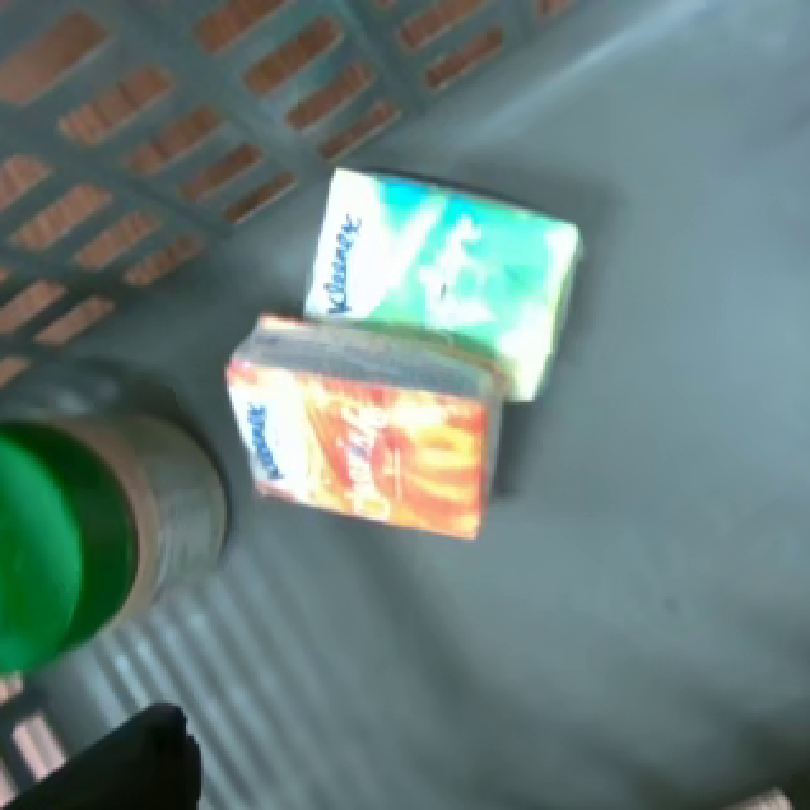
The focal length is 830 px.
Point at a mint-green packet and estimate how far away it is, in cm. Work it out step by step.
Position in the image: (441, 263)
Edges: (320, 243), (564, 318)
Apparent span = sqrt((564 - 320)^2 + (318 - 243)^2) = 255 px
True span ≈ 7.7 cm
Depth = focal length * true span / apparent span = 830 * 7.7 / 255 = 25.1 cm
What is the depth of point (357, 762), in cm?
28.7
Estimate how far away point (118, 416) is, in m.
0.27
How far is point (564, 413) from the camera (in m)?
0.26
